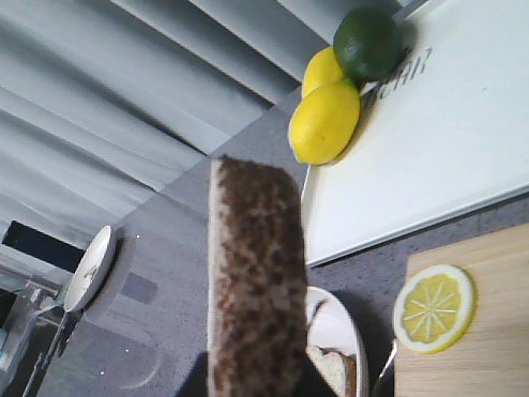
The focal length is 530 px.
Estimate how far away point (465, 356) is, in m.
0.30
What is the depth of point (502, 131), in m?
0.38
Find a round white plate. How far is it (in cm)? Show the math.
Pixel: (93, 266)
Edges: (72, 310), (111, 231)
Size in pixels = √((111 - 72)² + (310 - 231)²) = 88 px
True size ≈ 19.9 cm
Distance = focal length · true size / size in pixels = 530 · 19.9 / 88 = 119.9 cm
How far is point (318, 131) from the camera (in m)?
0.52
